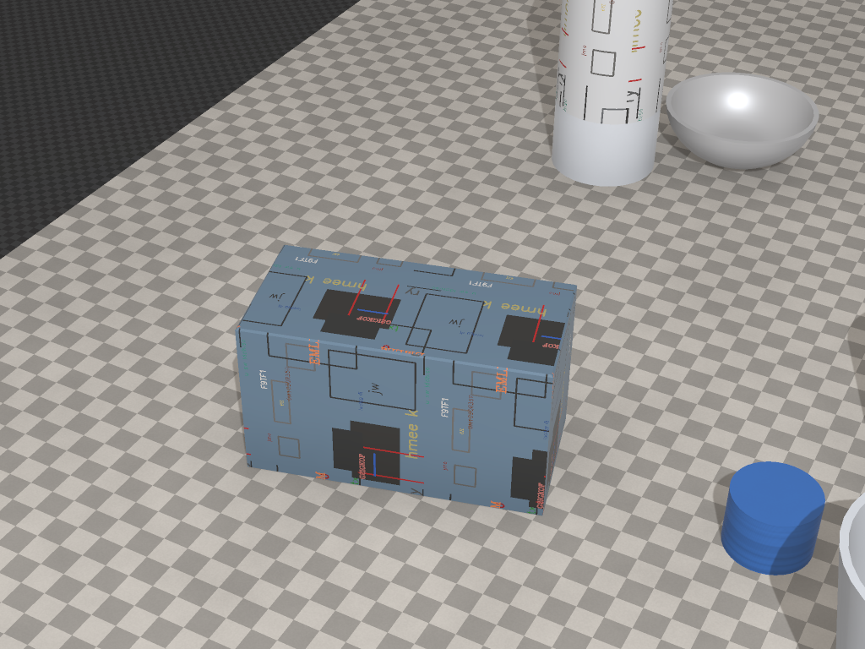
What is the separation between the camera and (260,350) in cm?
58.1

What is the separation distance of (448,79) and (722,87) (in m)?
0.17

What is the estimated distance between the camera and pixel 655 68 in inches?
30.75

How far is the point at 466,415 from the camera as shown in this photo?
57.7cm

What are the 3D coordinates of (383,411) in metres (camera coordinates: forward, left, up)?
(0.586, 0.020, -0.036)

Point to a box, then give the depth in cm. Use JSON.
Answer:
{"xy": [407, 377], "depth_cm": 57.2}

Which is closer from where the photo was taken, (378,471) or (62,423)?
(378,471)

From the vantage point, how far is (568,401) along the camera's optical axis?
66.1 centimetres

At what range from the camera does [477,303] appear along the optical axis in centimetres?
59.3

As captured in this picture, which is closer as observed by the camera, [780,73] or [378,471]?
[378,471]

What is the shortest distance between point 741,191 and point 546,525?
298 millimetres

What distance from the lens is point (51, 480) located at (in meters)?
0.62

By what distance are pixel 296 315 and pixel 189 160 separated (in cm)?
27.9

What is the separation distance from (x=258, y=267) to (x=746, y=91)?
1.067ft

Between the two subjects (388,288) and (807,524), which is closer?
(807,524)

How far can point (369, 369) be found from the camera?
57.4 cm

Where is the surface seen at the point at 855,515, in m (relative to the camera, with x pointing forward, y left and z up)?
(0.481, -0.142, -0.064)

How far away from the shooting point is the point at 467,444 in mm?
586
